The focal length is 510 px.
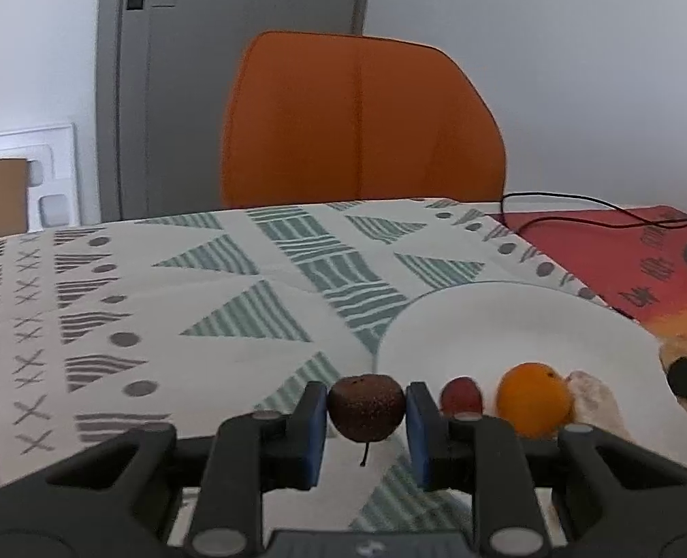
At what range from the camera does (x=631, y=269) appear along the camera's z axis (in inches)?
19.26

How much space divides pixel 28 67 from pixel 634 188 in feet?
5.332

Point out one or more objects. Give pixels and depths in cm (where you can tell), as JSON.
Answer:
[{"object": "white plate", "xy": [510, 323], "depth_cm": 31.7}, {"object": "peeled fruit", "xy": [591, 404], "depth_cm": 25.2}, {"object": "orange chair", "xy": [361, 119], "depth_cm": 77.4}, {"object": "red fruit", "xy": [460, 397], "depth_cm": 25.2}, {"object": "stem", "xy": [365, 454]}]

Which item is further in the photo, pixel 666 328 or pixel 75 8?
pixel 75 8

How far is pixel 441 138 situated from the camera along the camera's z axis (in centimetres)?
80.3

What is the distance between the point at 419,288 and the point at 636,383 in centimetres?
17.7

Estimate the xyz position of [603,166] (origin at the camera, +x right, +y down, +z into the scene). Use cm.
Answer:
(51.6, -22.5, 89.8)

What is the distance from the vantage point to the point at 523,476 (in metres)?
0.076

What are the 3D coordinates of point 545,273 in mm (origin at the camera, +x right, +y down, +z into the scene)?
(173, -4, 410)

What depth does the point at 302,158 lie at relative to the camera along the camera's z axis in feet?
2.308

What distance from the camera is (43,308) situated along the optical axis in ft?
0.992

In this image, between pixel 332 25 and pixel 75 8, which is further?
pixel 332 25

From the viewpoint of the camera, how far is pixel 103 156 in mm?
1457

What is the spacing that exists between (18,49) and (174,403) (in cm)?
148.7

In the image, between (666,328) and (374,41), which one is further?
(374,41)

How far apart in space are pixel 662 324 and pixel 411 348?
282 mm

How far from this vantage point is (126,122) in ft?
4.731

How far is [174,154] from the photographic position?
5.133 feet
